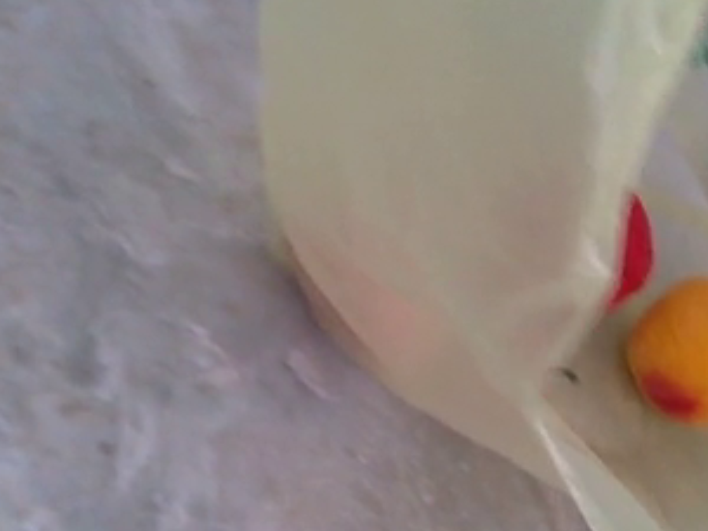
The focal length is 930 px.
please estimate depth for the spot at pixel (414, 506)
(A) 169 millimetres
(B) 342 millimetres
(B) 342 millimetres
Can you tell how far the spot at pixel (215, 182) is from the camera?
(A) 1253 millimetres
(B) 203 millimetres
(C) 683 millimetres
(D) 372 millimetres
(D) 372 millimetres
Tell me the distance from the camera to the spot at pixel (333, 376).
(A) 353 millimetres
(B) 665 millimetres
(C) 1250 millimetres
(A) 353 millimetres
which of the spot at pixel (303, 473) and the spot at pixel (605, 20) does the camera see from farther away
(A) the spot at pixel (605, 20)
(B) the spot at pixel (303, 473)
(B) the spot at pixel (303, 473)
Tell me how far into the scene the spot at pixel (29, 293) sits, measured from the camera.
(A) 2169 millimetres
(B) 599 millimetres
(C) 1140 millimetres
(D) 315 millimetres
(D) 315 millimetres
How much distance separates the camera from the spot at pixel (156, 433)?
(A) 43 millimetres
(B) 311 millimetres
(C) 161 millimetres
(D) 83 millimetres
(B) 311 millimetres
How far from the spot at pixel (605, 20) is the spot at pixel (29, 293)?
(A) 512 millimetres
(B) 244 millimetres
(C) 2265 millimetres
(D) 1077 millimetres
(B) 244 millimetres
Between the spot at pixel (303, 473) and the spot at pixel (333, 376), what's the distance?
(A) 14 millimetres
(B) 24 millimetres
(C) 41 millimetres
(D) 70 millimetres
(C) 41 millimetres
